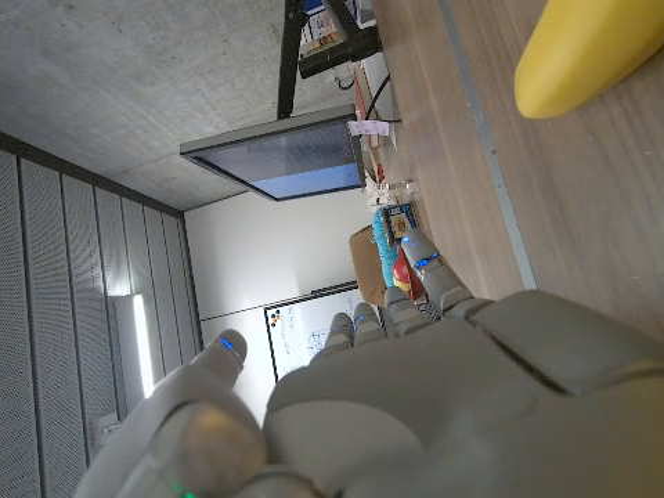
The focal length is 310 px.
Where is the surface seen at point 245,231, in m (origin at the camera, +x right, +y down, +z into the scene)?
(-0.717, -0.128, 2.448)

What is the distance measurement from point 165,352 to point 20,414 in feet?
2.926

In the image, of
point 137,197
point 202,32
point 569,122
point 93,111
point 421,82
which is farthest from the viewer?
point 137,197

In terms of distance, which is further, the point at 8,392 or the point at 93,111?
the point at 93,111

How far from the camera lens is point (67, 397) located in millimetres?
1247

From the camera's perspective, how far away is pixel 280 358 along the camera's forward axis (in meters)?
2.023

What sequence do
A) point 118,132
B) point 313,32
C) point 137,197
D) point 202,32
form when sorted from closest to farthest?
point 313,32 < point 202,32 < point 118,132 < point 137,197

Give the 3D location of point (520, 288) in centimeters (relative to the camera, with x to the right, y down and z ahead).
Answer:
(15.1, 3.0, 26.6)

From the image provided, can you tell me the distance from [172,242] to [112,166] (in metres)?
0.716

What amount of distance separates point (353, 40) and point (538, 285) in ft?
1.916

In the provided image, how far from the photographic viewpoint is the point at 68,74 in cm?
108.7

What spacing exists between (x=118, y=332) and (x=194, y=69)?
134.1 centimetres

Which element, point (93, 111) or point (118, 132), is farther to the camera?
point (118, 132)

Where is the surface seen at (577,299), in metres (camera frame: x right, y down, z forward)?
(0.144, 0.028, 0.198)

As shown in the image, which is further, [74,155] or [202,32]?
[74,155]

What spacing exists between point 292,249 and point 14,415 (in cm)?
171.0

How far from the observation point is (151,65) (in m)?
1.166

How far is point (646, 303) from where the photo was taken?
151 mm

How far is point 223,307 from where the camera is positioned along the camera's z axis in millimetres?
2381

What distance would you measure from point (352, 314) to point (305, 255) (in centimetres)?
59.8

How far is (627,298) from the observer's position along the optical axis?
16.1cm

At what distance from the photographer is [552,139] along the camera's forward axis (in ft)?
0.620

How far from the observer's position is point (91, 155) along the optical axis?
156.4cm
